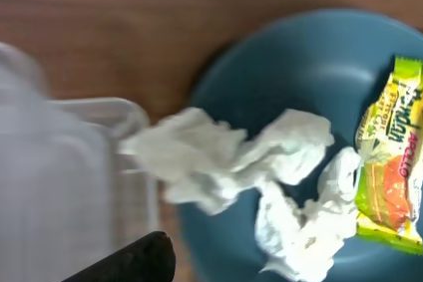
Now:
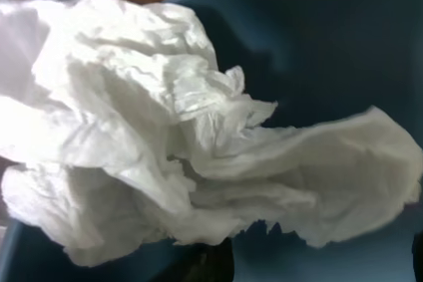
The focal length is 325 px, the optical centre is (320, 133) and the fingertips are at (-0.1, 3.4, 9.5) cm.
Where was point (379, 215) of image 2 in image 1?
[317, 157]
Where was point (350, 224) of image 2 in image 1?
[306, 166]
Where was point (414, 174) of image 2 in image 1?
[325, 132]
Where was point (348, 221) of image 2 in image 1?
[304, 165]
